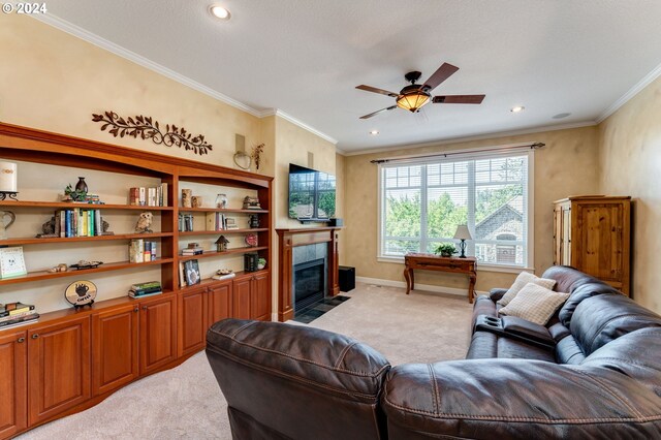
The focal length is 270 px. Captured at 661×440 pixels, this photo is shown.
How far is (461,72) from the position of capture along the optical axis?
9.36 ft

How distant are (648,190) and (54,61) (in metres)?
5.90

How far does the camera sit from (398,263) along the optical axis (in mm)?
5828

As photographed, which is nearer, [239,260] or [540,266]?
[239,260]

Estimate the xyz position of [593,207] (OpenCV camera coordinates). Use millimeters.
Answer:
(3381, -166, 3523)

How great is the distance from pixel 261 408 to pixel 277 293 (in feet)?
9.92

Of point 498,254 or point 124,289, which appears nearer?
point 124,289

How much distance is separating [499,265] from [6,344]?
19.7ft

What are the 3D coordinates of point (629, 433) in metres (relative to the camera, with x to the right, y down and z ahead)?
(0.62, 0.44, 0.57)

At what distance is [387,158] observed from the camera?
19.4 feet

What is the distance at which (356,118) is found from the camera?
416 centimetres

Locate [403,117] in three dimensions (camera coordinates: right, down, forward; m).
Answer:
(1.09, -1.53, 4.08)

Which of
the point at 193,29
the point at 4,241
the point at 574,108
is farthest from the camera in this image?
the point at 574,108

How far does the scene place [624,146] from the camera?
3.55 metres

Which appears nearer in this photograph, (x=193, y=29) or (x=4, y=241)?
(x=4, y=241)

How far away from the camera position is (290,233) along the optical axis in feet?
13.4

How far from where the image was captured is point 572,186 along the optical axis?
4.47 metres

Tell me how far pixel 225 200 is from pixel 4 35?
6.76 ft

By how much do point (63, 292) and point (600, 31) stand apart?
4.82m

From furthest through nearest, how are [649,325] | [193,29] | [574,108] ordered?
[574,108] → [193,29] → [649,325]

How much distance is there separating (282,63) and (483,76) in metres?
2.13

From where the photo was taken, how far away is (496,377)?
68 centimetres

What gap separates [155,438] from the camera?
5.99 feet
